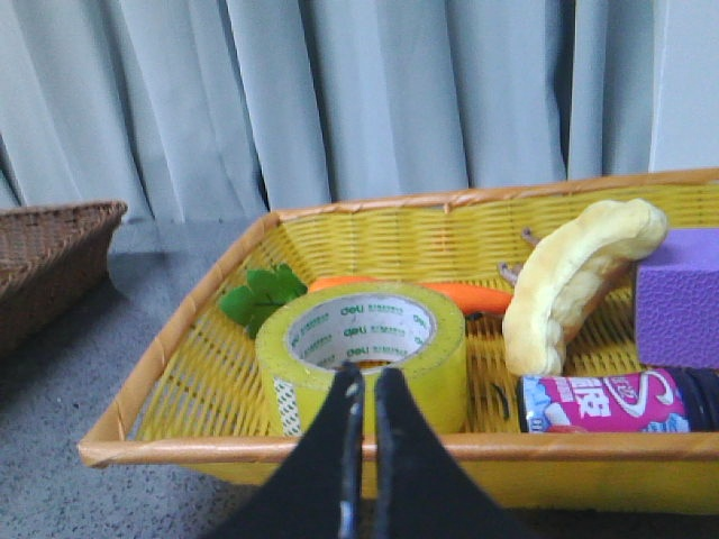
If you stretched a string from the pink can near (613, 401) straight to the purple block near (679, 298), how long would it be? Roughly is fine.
approx. 4 inches
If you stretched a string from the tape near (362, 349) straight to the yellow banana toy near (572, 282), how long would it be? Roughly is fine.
approx. 5 inches
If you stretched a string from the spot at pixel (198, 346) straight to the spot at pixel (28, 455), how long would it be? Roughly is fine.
approx. 5 inches
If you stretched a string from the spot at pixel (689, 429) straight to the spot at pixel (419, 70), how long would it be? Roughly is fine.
approx. 18 inches
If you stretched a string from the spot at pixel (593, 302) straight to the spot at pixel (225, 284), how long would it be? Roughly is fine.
approx. 9 inches
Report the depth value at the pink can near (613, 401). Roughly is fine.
approx. 9 inches
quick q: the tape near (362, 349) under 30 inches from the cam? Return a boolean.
true
